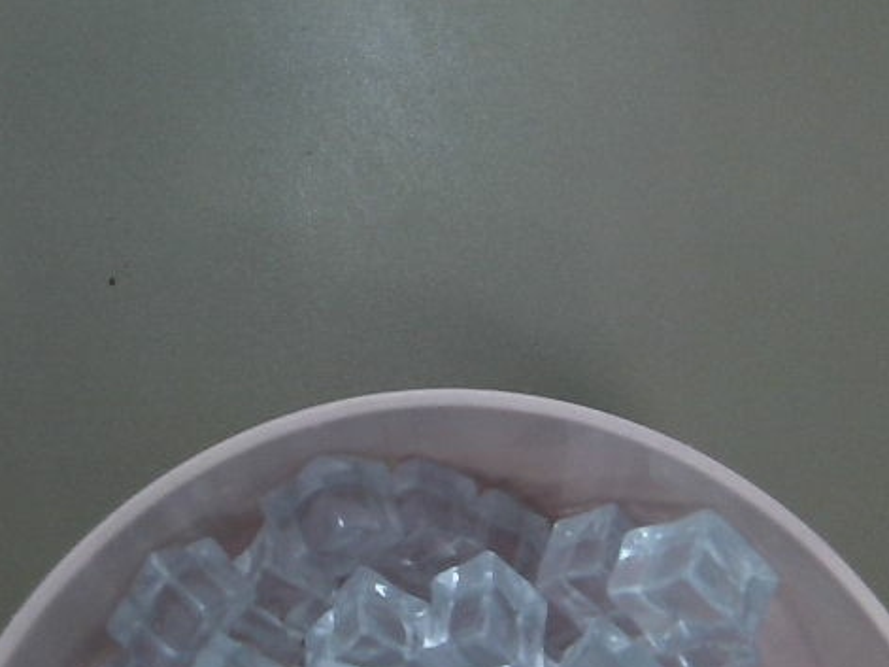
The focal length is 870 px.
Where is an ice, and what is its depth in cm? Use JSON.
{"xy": [487, 613], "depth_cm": 20.1}
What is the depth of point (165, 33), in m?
0.283
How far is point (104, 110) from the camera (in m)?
0.278
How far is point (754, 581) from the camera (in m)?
0.183
